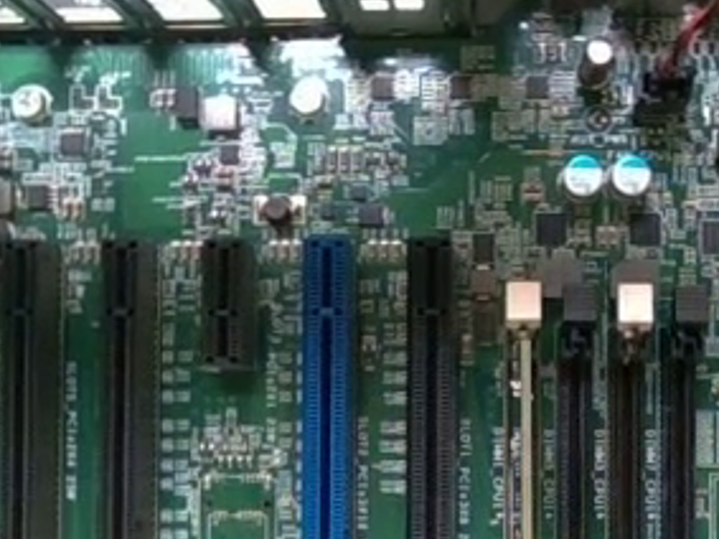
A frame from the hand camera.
range to the ram seen at column 522, row 491 (mm): 193
point column 344, row 113 z distance from camera (mm): 211
the ram seen at column 522, row 491 distance from point column 344, row 113 (mm): 85
point column 412, row 202 distance to camera (mm): 207
point column 466, row 108 distance to camera (mm): 208
